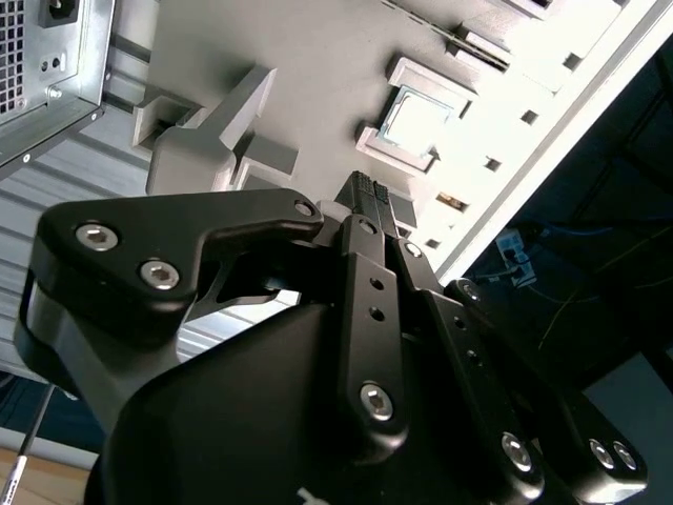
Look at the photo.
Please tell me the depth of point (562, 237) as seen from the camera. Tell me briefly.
From the viewpoint of this photo, point (562, 237) is 128 cm away.
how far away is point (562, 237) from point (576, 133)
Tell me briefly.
The distance separating point (576, 133) and point (562, 237) is roughly 113 cm.
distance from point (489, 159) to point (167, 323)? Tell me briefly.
The segment joining point (489, 159) and point (167, 323) has a length of 29 cm.
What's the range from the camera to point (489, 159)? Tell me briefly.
Point (489, 159) has a depth from the camera of 31 cm.
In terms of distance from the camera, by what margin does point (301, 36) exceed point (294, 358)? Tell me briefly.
Along the optical axis, point (301, 36) is offset behind point (294, 358) by 18 cm.
